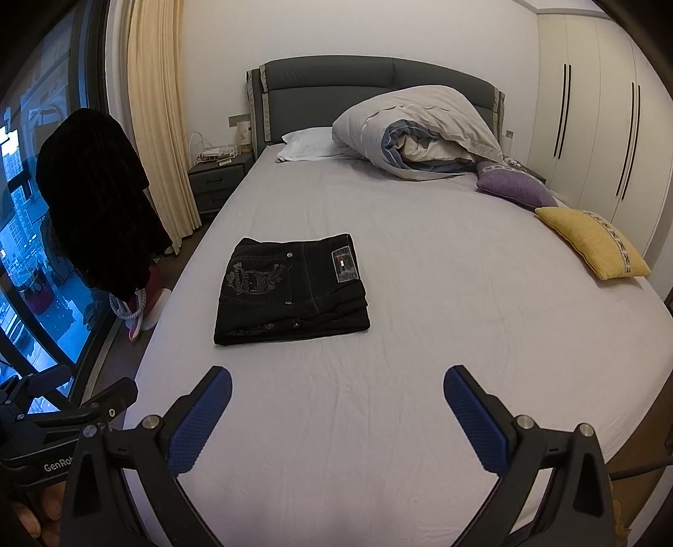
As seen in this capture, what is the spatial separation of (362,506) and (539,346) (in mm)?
396

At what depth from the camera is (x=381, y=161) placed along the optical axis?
3.020ft

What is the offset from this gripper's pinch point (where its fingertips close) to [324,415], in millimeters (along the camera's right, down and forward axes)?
(-16, 132, 181)

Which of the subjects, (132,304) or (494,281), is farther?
(132,304)

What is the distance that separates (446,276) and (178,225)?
5.618 ft

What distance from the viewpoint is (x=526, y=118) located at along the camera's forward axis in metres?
1.52

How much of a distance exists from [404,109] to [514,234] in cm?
67.9

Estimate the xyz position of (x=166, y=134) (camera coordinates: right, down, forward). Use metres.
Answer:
(-1.102, -1.000, 1.174)

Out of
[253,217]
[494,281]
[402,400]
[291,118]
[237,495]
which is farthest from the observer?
[291,118]

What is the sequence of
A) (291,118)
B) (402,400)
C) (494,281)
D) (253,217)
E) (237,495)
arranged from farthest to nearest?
(291,118) → (253,217) → (494,281) → (402,400) → (237,495)

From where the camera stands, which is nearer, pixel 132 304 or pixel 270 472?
pixel 270 472

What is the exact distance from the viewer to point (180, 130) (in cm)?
133.1

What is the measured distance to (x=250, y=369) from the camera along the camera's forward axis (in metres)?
0.36

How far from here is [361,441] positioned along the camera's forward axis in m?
0.28

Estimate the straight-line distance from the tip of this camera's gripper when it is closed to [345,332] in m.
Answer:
0.28

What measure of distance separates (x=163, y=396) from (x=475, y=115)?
160.4 centimetres

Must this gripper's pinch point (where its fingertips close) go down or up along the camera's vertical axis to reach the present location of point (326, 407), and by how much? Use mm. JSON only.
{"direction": "down", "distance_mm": 123}

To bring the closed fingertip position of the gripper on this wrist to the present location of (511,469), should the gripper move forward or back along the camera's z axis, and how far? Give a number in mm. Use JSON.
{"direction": "back", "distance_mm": 83}

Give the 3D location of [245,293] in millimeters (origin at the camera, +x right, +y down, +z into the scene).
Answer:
(-161, 10, 438)

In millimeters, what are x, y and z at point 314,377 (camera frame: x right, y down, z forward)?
(-32, 128, 355)

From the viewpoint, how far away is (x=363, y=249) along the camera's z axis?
0.58m

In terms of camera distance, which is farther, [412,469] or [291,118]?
[291,118]

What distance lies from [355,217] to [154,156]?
1384 millimetres

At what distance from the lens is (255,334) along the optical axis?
0.39m

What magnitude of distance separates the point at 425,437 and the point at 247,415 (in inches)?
9.37

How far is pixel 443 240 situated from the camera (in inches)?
24.06

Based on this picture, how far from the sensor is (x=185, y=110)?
1.38 metres
